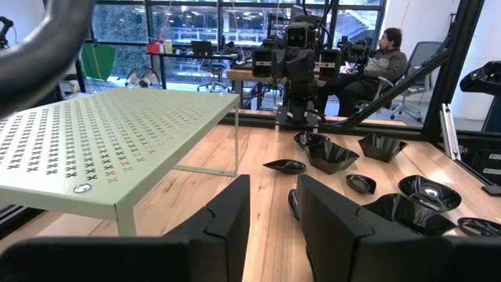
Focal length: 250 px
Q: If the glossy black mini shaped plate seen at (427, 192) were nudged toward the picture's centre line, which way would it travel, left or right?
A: left
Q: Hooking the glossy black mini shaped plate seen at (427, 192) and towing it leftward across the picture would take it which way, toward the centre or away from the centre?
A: toward the centre
